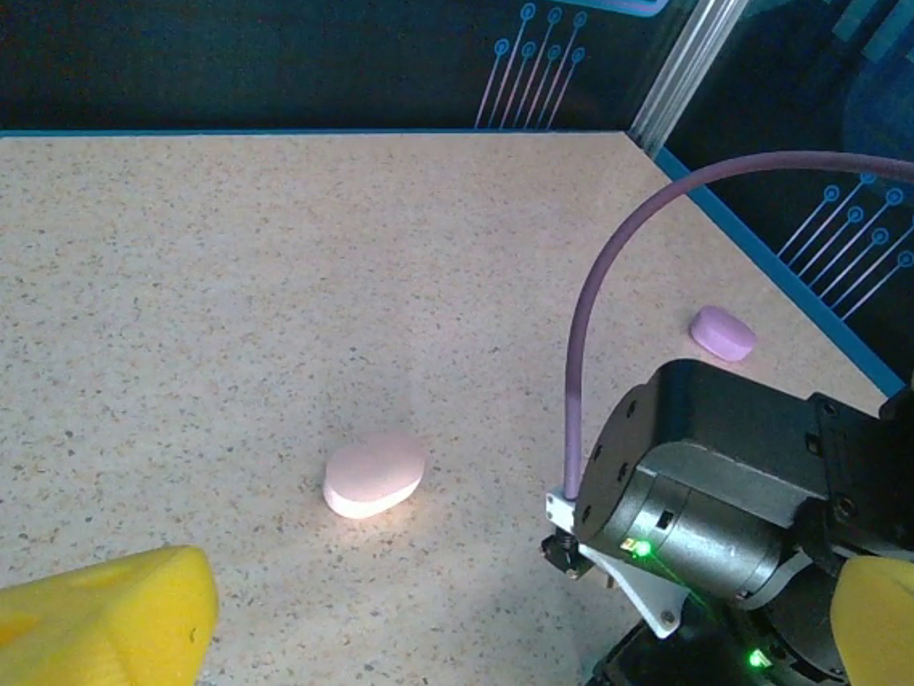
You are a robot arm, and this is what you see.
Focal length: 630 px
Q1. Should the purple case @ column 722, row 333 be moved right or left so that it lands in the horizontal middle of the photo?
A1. left

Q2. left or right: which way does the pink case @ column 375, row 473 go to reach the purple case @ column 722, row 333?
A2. right

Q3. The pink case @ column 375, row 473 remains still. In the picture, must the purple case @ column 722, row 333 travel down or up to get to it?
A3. down

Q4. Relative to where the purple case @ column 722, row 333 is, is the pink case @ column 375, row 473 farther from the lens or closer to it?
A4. closer

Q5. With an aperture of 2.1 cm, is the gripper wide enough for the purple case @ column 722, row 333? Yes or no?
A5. no

